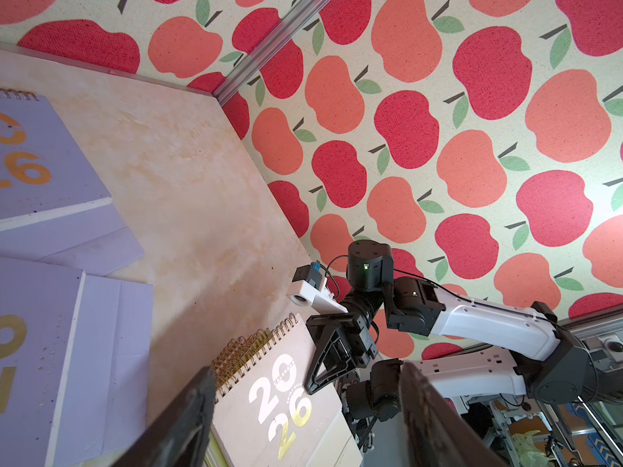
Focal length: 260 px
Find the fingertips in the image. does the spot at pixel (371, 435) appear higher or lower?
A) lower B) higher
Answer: A) lower
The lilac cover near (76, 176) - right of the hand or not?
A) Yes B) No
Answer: B) No
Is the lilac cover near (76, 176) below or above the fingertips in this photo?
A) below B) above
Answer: B) above
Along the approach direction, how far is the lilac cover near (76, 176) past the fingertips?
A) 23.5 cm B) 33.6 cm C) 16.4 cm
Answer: A) 23.5 cm
